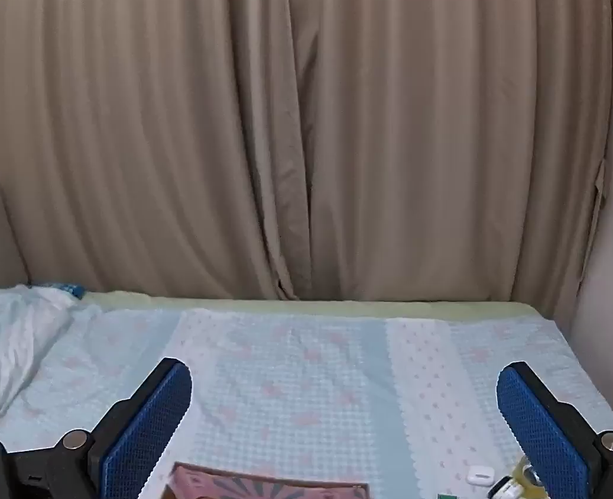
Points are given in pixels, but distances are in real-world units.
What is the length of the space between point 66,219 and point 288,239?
74.7 centimetres

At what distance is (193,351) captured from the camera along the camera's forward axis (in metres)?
0.931

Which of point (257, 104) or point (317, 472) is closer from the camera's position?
point (317, 472)

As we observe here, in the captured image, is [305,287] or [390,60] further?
[305,287]

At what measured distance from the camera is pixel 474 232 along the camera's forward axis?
3.330 feet

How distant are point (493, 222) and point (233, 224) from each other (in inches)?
30.35

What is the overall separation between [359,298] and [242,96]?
68.6cm

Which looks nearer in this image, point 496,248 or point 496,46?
point 496,46

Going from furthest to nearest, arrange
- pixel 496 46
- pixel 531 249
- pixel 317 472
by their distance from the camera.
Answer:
pixel 531 249 > pixel 496 46 > pixel 317 472

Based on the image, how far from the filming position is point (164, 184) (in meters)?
0.938

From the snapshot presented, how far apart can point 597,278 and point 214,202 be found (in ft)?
3.914

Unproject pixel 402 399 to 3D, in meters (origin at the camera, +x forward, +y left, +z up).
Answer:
(0.758, -0.214, -0.342)

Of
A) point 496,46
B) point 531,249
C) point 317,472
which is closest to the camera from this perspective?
point 317,472

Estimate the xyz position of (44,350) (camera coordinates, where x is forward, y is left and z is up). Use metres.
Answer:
(0.877, 0.820, -0.292)

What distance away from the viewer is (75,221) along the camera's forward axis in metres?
1.022

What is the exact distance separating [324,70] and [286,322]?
69.3 cm

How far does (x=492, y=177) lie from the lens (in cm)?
95.9

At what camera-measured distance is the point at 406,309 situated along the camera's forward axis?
106.8cm

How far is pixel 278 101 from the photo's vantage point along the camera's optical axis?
0.851 m

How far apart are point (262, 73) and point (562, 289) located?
3.779ft

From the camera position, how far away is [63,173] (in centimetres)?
96.5

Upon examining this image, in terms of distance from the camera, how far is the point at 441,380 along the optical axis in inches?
31.42

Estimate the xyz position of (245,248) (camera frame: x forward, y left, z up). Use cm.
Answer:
(101.3, 17.1, 0.3)
